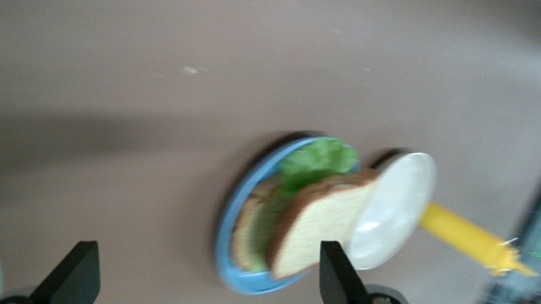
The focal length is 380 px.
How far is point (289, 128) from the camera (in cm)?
39.9
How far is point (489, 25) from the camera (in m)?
0.616
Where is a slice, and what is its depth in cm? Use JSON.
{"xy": [324, 211], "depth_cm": 39.5}
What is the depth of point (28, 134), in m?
0.241
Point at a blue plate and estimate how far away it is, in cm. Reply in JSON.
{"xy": [247, 282], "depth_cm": 42.5}
